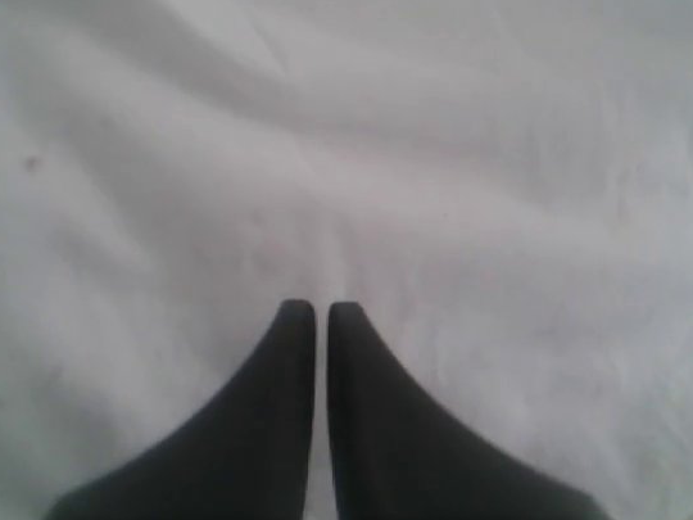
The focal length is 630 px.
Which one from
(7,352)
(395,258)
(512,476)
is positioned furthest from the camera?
(395,258)

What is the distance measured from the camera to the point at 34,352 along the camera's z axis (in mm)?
140

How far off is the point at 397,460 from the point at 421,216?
0.366 feet

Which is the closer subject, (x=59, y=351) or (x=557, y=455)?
(x=59, y=351)

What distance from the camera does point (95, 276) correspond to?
145mm

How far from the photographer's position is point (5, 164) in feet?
0.45

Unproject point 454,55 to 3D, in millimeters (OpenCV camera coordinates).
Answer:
(32, -61, 185)

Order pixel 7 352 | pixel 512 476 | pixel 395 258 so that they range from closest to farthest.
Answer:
pixel 512 476 < pixel 7 352 < pixel 395 258

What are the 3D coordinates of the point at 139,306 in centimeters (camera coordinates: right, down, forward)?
(-4.9, 1.1, 14.9)

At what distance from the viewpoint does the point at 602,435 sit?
20.4 cm

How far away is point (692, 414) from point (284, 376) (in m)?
0.18

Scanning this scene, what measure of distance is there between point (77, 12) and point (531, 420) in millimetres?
164

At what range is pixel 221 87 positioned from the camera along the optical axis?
15.7cm

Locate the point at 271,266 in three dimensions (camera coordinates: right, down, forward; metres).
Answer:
(-0.019, 0.002, 0.162)

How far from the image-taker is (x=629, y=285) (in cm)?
21.1

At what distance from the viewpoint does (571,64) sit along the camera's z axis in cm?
20.4

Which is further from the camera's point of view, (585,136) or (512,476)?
(585,136)

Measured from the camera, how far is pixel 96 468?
0.15 meters

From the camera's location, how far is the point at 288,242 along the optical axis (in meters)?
0.16

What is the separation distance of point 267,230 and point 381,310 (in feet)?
0.13

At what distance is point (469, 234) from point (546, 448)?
68mm

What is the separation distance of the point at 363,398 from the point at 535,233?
4.81 inches
